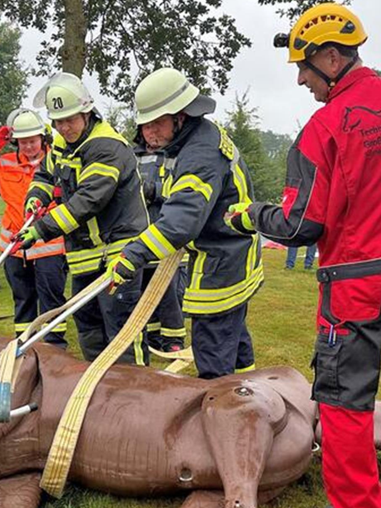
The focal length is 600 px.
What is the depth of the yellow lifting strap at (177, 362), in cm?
400.8
